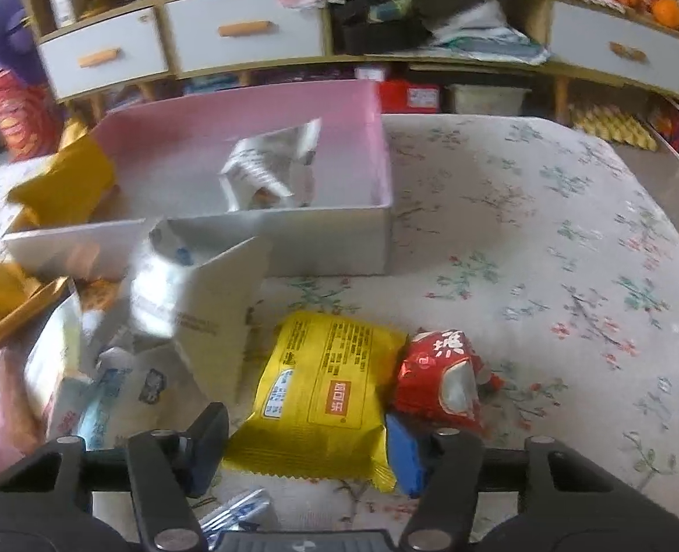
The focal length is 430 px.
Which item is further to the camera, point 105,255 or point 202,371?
point 105,255

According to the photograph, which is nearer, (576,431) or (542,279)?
(576,431)

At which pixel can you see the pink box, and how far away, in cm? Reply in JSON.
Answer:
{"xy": [322, 242], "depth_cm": 21.9}

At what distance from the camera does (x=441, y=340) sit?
147 millimetres

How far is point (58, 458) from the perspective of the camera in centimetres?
7.0

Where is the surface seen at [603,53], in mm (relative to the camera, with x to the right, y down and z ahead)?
(663, -564, 830)

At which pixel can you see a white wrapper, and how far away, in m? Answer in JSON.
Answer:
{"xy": [273, 172], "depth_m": 0.227}

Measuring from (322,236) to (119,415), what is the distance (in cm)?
12.7

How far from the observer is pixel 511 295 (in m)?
0.22

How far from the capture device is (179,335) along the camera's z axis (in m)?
0.17

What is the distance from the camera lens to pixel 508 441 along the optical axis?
16.5 centimetres

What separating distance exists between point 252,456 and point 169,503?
0.204 feet

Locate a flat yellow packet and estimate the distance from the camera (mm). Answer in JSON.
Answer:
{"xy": [328, 382], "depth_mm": 133}

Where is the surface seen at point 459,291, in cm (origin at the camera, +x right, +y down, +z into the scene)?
(6.4, 0.8, 22.7)

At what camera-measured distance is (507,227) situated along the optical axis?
26.5 cm

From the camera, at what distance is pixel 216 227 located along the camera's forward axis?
0.697 feet

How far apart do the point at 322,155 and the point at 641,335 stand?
259mm

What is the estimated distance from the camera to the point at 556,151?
34.1 cm

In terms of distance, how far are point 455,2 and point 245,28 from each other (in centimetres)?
49.7

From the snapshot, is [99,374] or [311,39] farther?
[311,39]

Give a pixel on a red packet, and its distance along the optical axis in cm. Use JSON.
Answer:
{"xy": [441, 382], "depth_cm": 13.5}
